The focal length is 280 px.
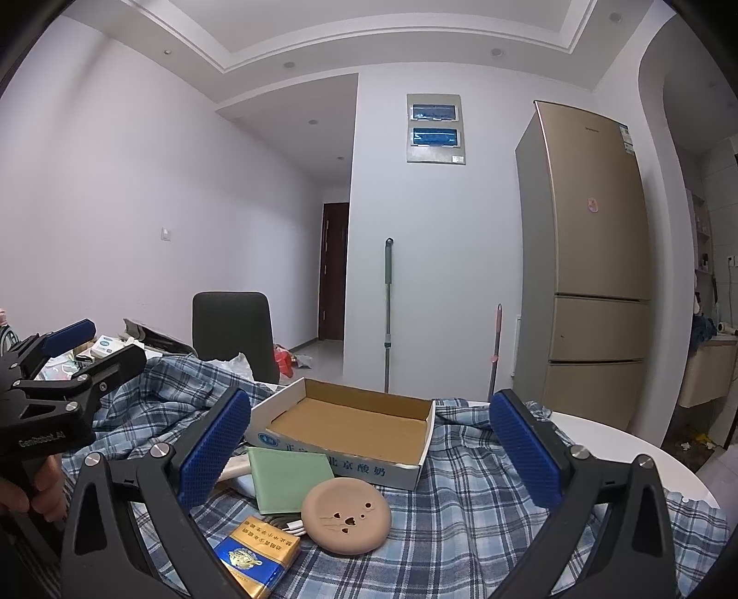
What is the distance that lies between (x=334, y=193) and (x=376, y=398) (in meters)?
4.307

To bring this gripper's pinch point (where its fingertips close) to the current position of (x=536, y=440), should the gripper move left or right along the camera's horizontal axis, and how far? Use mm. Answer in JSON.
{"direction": "right", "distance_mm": 54}

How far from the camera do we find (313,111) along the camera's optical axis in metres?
2.005

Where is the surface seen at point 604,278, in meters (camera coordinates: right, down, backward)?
(0.894, -0.113, -0.792)

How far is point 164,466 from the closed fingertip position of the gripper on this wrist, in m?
0.095

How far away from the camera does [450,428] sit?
39.6 cm

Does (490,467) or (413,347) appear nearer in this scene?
(490,467)

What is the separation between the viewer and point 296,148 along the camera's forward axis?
2811 millimetres

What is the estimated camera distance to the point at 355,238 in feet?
4.989

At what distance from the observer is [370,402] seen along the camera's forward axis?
469mm

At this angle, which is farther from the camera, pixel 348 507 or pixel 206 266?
pixel 206 266

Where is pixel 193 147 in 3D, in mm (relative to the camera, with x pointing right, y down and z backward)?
(-1343, -1240, -1628)

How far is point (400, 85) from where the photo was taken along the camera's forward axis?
1379mm

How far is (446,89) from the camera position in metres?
1.318

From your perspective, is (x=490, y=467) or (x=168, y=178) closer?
(x=490, y=467)

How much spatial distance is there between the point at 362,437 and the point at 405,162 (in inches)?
57.51

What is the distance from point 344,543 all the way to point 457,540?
10.1 centimetres

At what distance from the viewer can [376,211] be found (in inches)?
58.54

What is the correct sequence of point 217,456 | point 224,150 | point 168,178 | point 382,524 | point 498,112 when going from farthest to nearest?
point 224,150, point 168,178, point 498,112, point 382,524, point 217,456

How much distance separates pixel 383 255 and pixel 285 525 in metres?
1.394

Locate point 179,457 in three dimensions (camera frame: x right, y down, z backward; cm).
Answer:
(-5.5, 4.4, -6.1)

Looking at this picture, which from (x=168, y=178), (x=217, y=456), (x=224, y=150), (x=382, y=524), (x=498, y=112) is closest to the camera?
(x=217, y=456)

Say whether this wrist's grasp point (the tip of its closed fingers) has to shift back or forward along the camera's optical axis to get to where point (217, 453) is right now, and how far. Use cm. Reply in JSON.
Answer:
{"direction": "back", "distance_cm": 5.2}

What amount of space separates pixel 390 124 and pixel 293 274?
2485mm

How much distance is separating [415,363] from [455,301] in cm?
39.0

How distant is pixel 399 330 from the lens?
4.900 ft

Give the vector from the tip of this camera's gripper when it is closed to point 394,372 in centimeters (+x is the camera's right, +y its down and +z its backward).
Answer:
(14.5, 31.6, -137.8)
